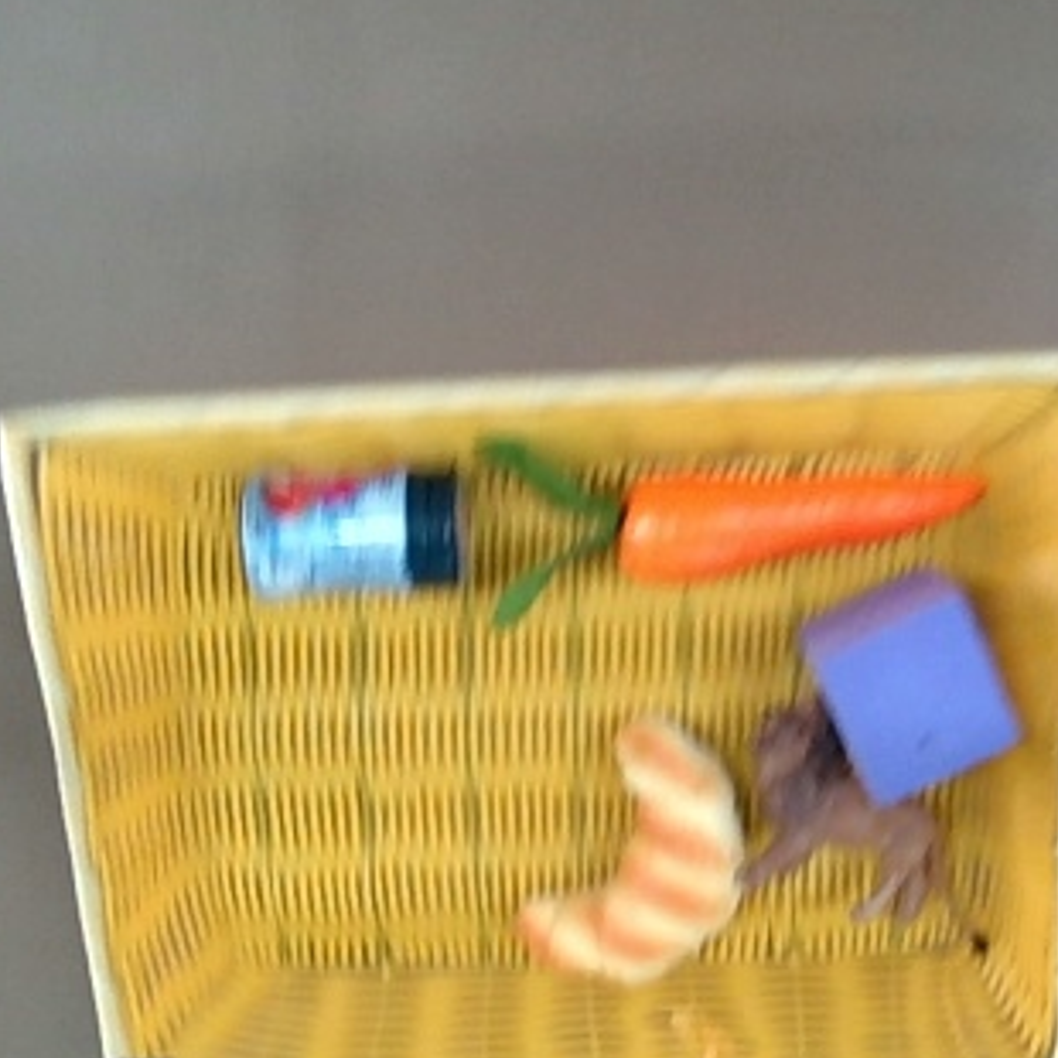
**Viewing this photo on a small screen that starts at the top and scrolls down, which of the small labelled bottle located at (x=325, y=530) or the striped croissant toy comes into view first?**
the small labelled bottle

**A snug case is made for the yellow basket located at (x=325, y=793) and another for the purple cube located at (x=909, y=680). Which case should the gripper reach for to store the yellow basket located at (x=325, y=793), the smaller box or the bigger box?**
the bigger box

**Which would survive longer if the image were gradually cropped from the right: the striped croissant toy or the small labelled bottle located at (x=325, y=530)?**
the small labelled bottle

**To nest the striped croissant toy onto the small labelled bottle located at (x=325, y=530), which horizontal direction must the striped croissant toy move as the camera sees it: left or right?**
left

**If the robot was trying to centre the yellow basket located at (x=325, y=793), did its aim overshoot to the right?**
yes

**With a close-up lens at one fixed working distance, which of the small labelled bottle located at (x=325, y=530) or the yellow basket located at (x=325, y=793) would take more scanning to image completely?**
the yellow basket

